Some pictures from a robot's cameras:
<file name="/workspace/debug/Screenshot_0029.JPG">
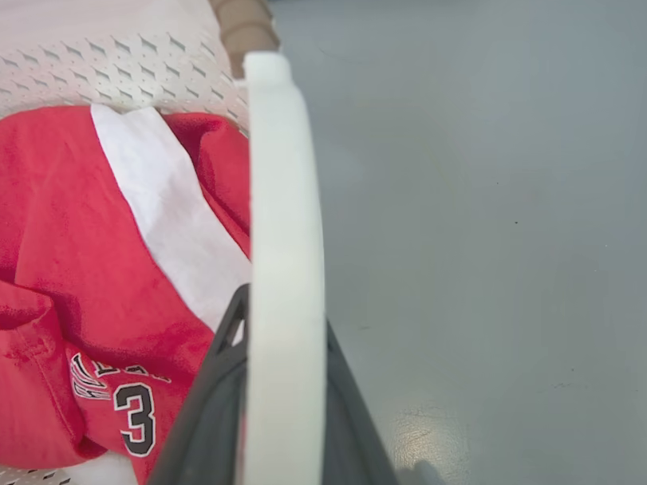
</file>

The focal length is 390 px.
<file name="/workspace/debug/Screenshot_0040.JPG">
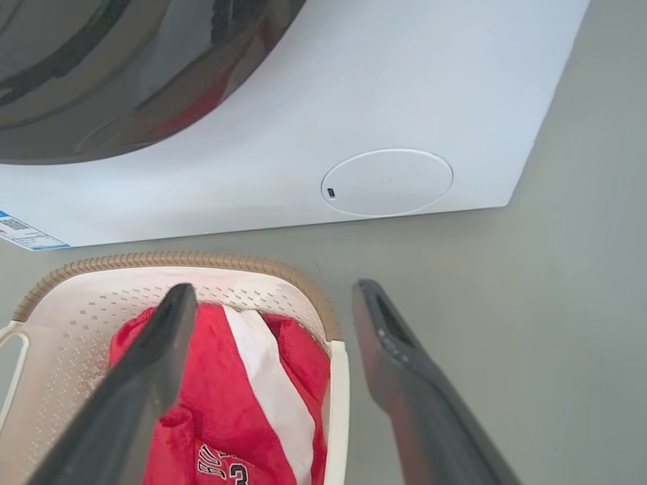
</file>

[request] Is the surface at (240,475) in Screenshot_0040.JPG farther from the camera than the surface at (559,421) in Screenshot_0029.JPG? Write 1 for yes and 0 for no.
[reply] 0
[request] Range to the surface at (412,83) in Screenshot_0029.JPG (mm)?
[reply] 434
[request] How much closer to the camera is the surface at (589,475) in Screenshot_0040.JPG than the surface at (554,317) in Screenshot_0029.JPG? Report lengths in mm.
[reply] 71
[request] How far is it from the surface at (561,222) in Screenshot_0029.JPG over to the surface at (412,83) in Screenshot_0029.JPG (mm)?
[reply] 201
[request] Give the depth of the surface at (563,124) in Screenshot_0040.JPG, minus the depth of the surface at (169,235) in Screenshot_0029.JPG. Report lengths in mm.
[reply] 261
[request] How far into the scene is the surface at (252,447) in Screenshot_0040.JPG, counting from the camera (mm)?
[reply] 326
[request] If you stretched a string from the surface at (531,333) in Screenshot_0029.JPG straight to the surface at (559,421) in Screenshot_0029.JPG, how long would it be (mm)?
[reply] 79
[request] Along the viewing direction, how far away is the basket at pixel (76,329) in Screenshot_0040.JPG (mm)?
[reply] 360
